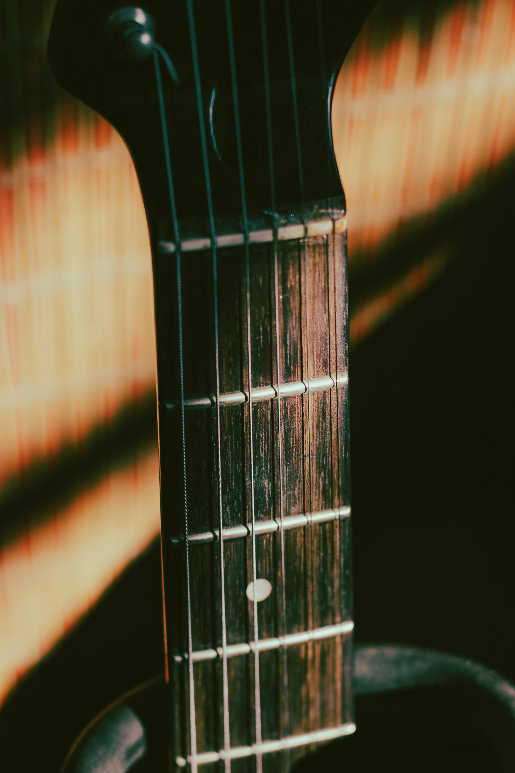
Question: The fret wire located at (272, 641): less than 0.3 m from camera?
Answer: Yes.

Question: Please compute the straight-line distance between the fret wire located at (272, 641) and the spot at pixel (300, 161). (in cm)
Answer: 11.5 cm.

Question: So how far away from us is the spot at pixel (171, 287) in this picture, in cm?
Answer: 18.2 cm.

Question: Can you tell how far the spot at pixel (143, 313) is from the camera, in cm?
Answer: 26.1 cm.

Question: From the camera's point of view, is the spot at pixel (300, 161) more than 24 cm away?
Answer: No.

